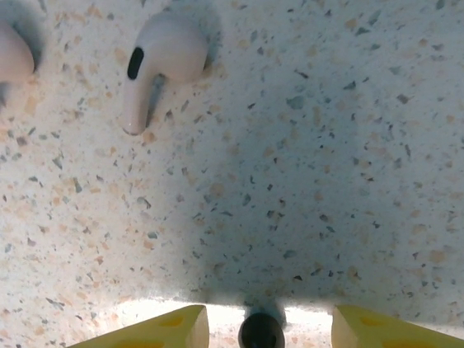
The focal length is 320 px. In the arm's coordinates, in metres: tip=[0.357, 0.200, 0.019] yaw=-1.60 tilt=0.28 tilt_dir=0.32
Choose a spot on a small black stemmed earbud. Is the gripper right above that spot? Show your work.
Small black stemmed earbud: pixel (262, 338)
Where the gripper would land: (270, 318)
Gap right in the image ~ -0.002 m
Gap up in the image ~ -0.004 m
Image right, in the arm's axes = (cos(yaw), sin(yaw)) = (cos(-1.60), sin(-1.60)) = (-0.029, -1.000)
Image up, in the arm's axes = (-sin(yaw), cos(yaw)) = (1.000, -0.029)
Move = gap right * image right + gap up * image up = -0.002 * (-0.029, -1.000) + (-0.004) * (1.000, -0.029) = (-0.004, 0.002) m
New position = tip + move = (0.357, 0.200) + (-0.004, 0.002) = (0.353, 0.202) m
Distance to move = sqrt((-0.004)**2 + 0.002**2) = 0.004 m
Lined up (within 0.02 m)? 0.004 < 0.02, so yes
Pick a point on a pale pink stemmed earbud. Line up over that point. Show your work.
Pale pink stemmed earbud: pixel (157, 58)
Where the gripper would land: (270, 318)
Gap right in the image ~ -0.026 m
Gap up in the image ~ 0.071 m
Image right, in the arm's axes = (cos(yaw), sin(yaw)) = (cos(-1.60), sin(-1.60)) = (-0.029, -1.000)
Image up, in the arm's axes = (-sin(yaw), cos(yaw)) = (1.000, -0.029)
Move = gap right * image right + gap up * image up = -0.026 * (-0.029, -1.000) + 0.071 * (1.000, -0.029) = (0.072, 0.024) m
New position = tip + move = (0.357, 0.200) + (0.072, 0.024) = (0.429, 0.224) m
Distance to move = sqrt(0.072**2 + 0.024**2) = 0.076 m
Lined up before moving (within 0.02 m)? 0.076 >= 0.02, so no
